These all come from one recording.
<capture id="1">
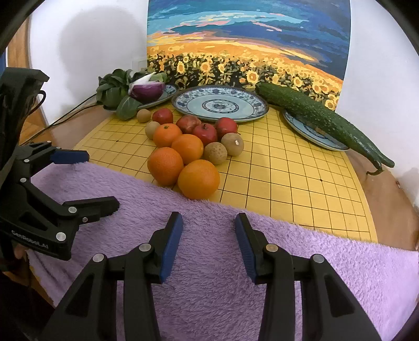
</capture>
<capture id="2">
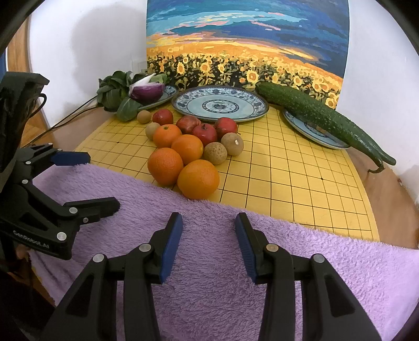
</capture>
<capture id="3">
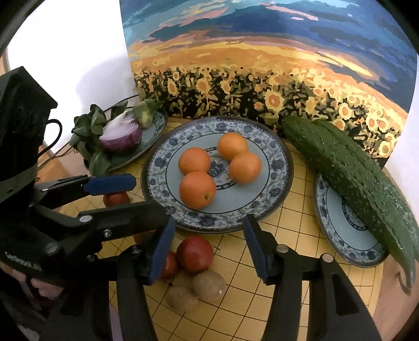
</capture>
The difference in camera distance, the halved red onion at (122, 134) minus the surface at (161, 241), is 10.6 centimetres.
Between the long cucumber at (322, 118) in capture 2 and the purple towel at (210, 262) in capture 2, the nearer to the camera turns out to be the purple towel.
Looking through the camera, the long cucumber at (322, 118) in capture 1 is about 20.9 centimetres away.
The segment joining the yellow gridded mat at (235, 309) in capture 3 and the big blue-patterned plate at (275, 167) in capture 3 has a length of 15.2 centimetres.
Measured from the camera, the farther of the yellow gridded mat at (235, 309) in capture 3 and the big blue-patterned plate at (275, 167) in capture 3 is the big blue-patterned plate.
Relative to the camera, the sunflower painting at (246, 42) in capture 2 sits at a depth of 25.3 centimetres.
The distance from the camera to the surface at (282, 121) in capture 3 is 17.9 centimetres.
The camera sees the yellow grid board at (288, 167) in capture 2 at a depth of 17.8 centimetres.
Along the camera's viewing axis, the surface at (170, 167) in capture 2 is 13.8 centimetres out.
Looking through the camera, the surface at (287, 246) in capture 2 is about 10.7 centimetres away.
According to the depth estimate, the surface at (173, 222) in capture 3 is 10.6 centimetres from the camera.
